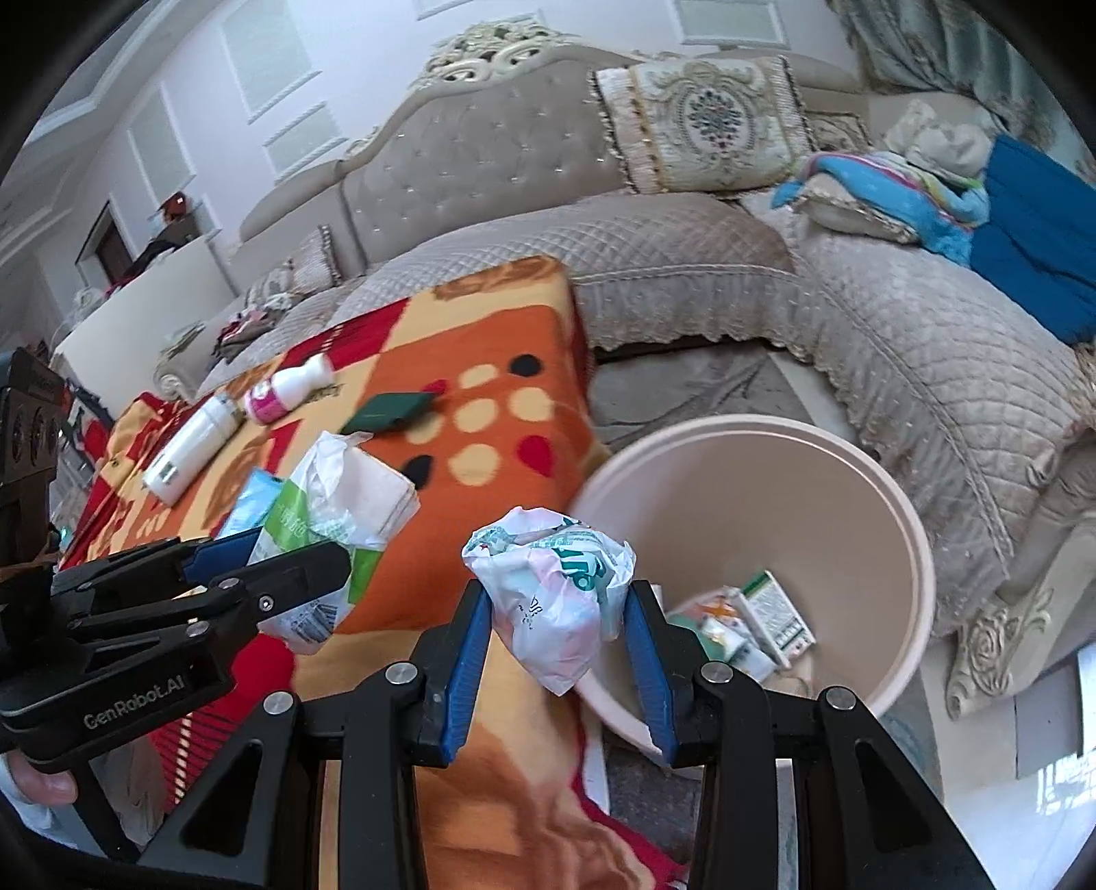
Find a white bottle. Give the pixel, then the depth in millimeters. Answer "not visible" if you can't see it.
(192, 446), 391 mm

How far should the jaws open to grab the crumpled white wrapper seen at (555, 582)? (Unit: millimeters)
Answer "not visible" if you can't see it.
about 46 mm

